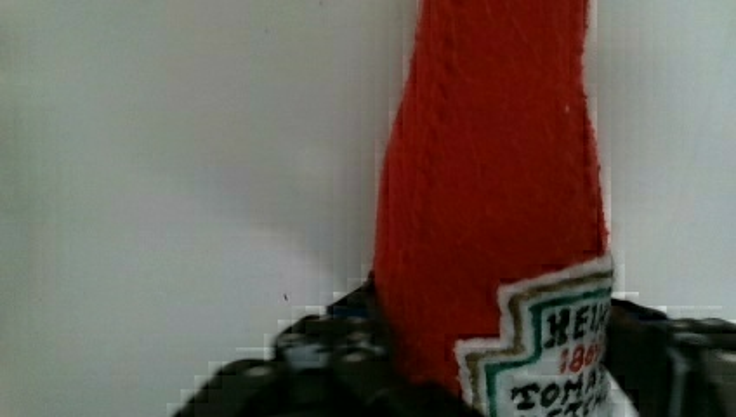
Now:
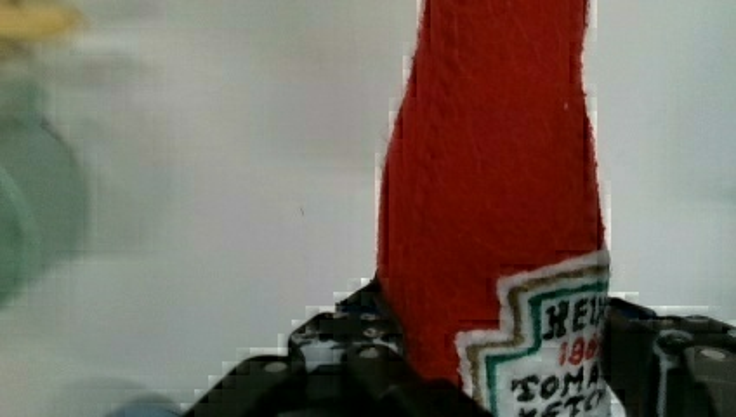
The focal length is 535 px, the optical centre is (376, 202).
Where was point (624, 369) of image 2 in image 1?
on the gripper
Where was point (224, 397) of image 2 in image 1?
on the gripper
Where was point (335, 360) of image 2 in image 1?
on the gripper
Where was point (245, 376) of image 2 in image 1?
on the gripper
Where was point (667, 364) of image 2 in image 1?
on the gripper
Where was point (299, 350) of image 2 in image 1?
on the gripper
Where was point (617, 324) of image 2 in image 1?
on the gripper
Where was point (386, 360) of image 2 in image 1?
on the gripper
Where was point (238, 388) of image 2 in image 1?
on the gripper
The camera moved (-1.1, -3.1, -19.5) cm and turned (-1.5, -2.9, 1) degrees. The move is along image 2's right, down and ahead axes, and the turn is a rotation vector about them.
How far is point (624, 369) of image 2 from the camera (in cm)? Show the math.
Match in image 1: it moves with the camera, so can't triangulate
Depth ≈ 13.1 cm
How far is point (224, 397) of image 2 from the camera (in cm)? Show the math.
Match in image 1: it moves with the camera, so can't triangulate
Depth ≈ 9.4 cm
